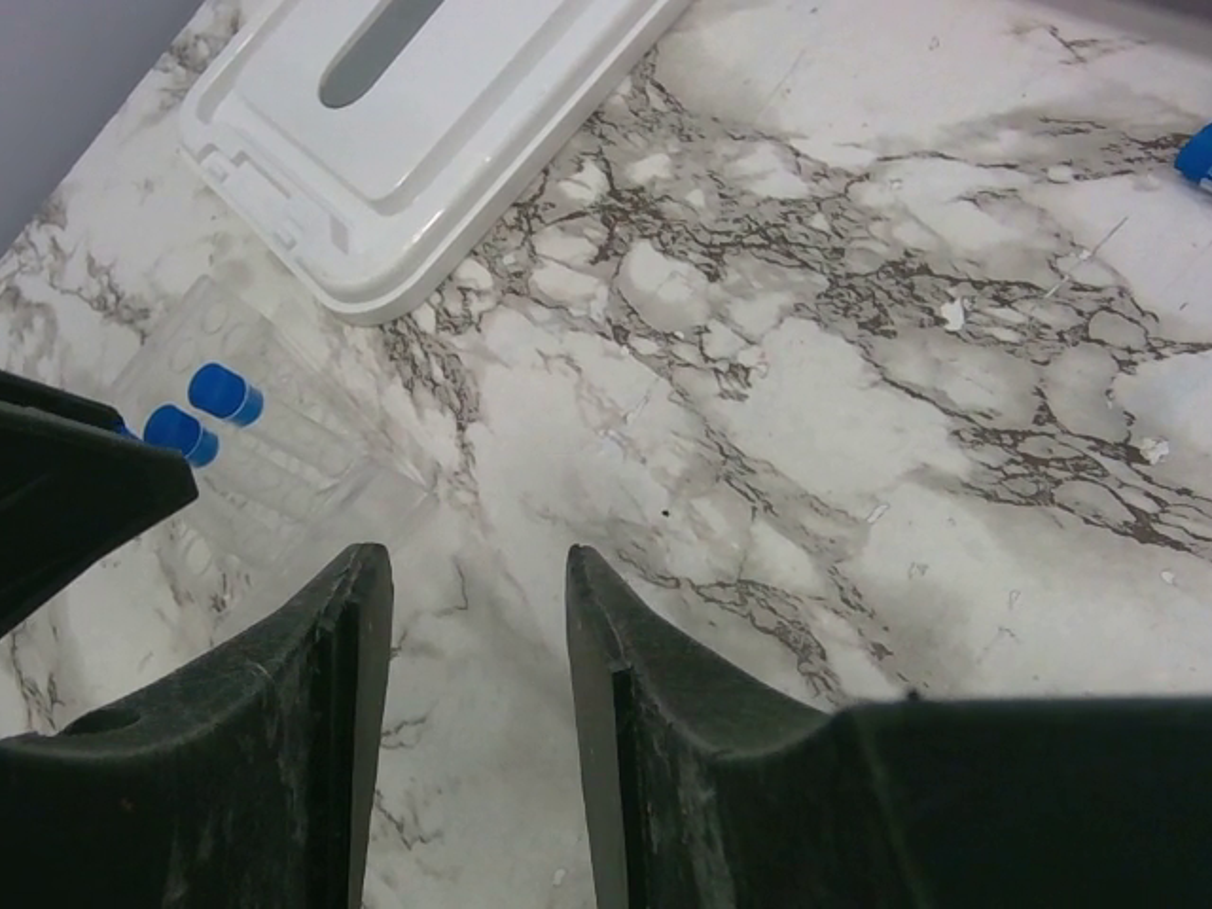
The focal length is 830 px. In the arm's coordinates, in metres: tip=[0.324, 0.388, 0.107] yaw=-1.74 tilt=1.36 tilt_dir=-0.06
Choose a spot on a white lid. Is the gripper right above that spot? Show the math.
White lid: pixel (368, 180)
Where the gripper would land: (637, 663)
Error right in the picture ≈ -0.086 m
Error up in the picture ≈ 0.191 m
Picture right, in the arm's axes = (cos(yaw), sin(yaw)) = (cos(-1.74), sin(-1.74)) = (-0.168, -0.986)
Picture up, in the arm's axes = (-sin(yaw), cos(yaw)) = (0.986, -0.168)
Move = error right × picture right + error up × picture up = -0.086 × (-0.168, -0.986) + 0.191 × (0.986, -0.168) = (0.203, 0.053) m
New position = tip + move = (0.324, 0.388) + (0.203, 0.053) = (0.527, 0.441) m
Distance to move = √(0.203² + 0.053²) = 0.210 m
Lined up (within 0.02 m)? 0.210 ≥ 0.02, so no
